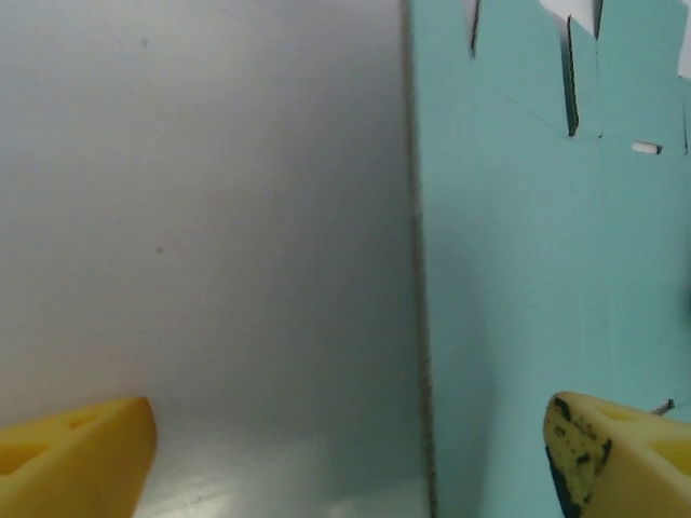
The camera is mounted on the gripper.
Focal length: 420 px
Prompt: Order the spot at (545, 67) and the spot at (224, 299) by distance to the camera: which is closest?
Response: spot at (224, 299)

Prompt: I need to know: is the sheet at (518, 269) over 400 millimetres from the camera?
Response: No

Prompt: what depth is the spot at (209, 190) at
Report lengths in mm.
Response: 103

